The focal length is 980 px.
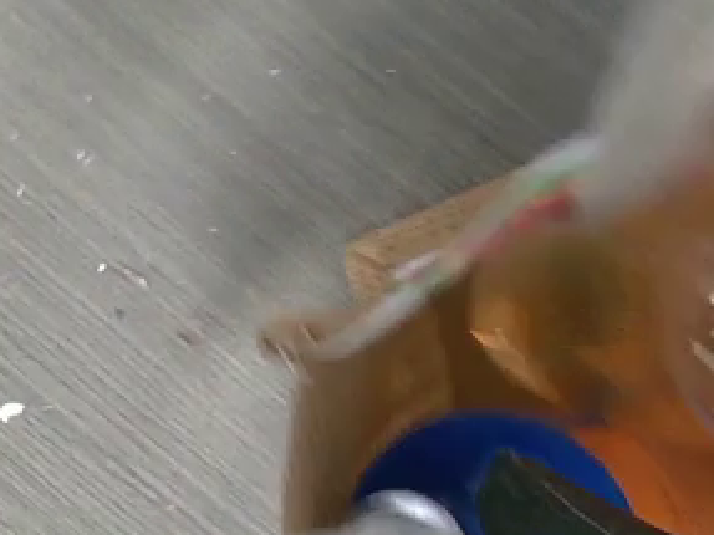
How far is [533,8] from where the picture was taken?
0.283m

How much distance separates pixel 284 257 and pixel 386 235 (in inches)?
1.21

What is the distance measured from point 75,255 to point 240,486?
0.089 m

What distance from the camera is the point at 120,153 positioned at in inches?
11.47

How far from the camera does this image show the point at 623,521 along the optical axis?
11.5cm

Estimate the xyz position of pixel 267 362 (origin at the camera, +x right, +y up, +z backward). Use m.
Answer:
(-0.028, -0.029, -0.297)

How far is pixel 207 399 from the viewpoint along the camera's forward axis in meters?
0.300

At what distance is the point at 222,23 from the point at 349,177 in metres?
0.057

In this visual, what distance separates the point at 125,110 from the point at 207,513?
5.03 inches

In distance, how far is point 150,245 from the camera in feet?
0.965

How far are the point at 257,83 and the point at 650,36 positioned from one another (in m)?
0.108

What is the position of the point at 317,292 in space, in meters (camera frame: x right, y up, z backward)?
(-0.012, -0.008, -0.295)

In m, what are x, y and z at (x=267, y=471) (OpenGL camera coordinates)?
(-0.028, -0.064, -0.302)

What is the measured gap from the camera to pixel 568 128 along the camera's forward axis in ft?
0.941

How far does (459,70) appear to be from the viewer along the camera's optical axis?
28.6 centimetres

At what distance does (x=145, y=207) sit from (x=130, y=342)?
0.042m

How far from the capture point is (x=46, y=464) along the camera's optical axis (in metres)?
0.304

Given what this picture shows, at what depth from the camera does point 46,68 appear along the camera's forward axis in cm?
28.9
